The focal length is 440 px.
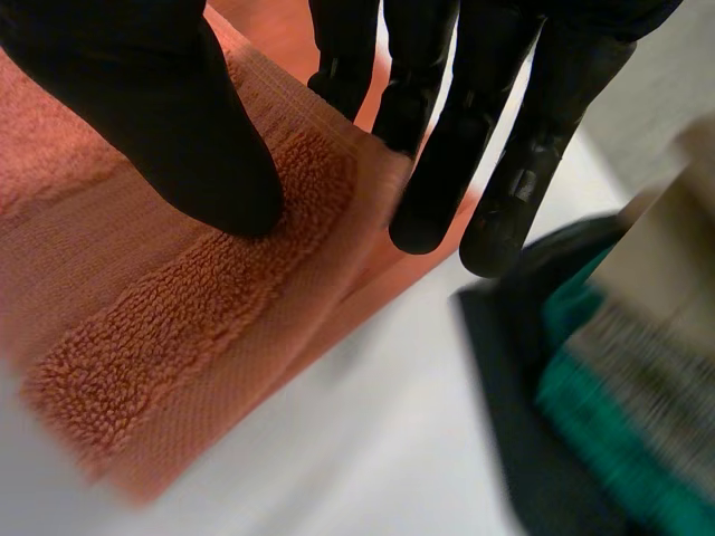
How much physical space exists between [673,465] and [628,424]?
0.068 ft

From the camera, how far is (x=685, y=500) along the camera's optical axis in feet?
0.61

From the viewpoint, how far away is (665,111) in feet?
1.64

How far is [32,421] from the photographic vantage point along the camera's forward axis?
129 mm

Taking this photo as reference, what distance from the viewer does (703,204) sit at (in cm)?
15.7

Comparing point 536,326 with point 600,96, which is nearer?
point 536,326

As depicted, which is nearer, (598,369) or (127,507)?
(127,507)

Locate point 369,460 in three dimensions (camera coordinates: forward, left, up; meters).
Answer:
(0.190, -0.007, -0.085)

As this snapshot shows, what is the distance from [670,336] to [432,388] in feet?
0.35

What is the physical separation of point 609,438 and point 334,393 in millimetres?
128

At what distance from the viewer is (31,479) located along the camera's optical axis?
0.408 ft

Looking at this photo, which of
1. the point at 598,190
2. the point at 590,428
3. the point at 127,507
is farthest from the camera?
the point at 598,190

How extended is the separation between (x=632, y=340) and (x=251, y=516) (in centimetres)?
16.5

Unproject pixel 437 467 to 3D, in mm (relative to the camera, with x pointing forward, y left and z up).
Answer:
(209, -40, -97)

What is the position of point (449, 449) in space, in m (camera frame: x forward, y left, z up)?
(0.217, -0.047, -0.092)

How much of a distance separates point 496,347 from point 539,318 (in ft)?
0.09

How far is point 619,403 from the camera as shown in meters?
0.19

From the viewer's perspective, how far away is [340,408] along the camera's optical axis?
0.629 feet

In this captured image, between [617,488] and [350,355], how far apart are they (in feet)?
0.47

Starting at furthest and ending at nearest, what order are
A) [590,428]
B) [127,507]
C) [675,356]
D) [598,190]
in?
[598,190] > [590,428] > [675,356] > [127,507]

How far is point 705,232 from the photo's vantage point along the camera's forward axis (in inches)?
6.22

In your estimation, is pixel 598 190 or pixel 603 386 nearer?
pixel 603 386

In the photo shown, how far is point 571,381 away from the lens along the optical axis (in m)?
0.21
